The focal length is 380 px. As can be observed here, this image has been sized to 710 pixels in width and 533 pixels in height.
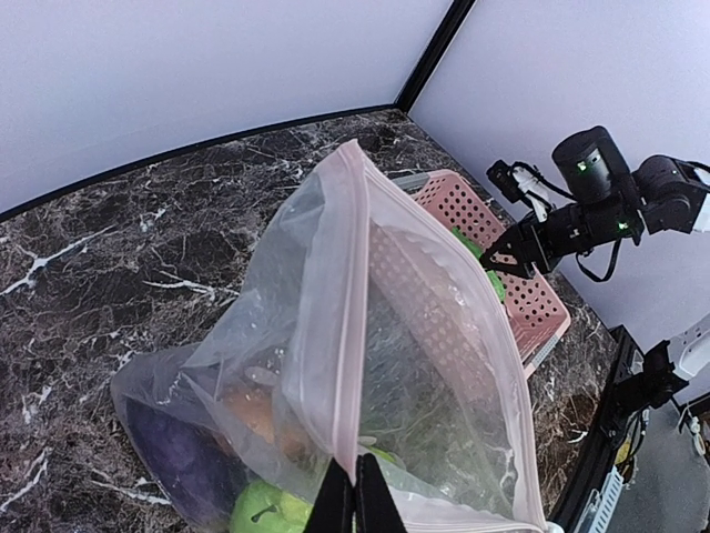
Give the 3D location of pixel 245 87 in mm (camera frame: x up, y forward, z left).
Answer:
(273, 517, 150)

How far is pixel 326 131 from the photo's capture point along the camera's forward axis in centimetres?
64.6

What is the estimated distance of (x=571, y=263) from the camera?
0.73 meters

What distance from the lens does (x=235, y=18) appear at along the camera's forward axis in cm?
40.4

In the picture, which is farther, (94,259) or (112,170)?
(112,170)

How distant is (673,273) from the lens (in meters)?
0.56

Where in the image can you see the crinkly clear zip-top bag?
(433, 368)

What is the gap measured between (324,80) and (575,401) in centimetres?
68.8

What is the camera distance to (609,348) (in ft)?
2.02

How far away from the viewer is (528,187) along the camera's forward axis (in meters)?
0.42

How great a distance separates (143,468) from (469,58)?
89.1cm

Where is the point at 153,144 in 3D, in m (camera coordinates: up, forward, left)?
(0.176, 0.478, 0.274)

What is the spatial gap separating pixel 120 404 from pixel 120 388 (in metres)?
0.02

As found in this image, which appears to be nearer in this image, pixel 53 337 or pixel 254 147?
pixel 53 337

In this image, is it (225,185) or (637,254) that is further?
(637,254)

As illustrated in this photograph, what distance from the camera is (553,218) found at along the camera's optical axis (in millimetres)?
400

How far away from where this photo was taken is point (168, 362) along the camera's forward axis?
0.33 m

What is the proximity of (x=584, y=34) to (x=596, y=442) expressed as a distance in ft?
2.35
